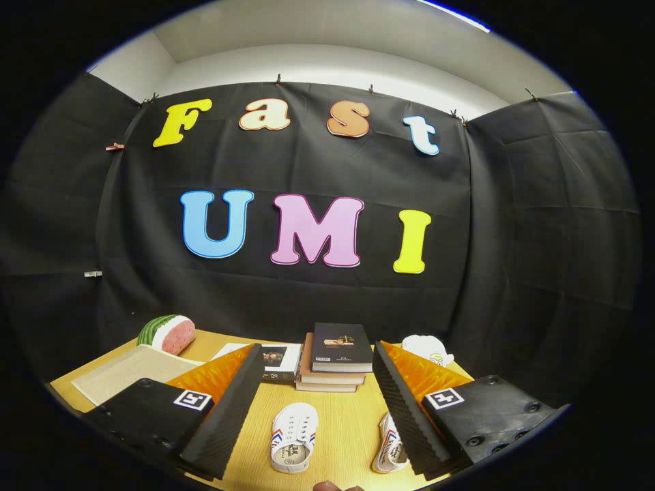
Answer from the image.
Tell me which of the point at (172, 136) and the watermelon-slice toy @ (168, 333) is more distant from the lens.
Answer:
point at (172, 136)
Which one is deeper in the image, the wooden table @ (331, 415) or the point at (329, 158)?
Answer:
point at (329, 158)
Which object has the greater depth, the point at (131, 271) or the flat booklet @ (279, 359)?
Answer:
point at (131, 271)
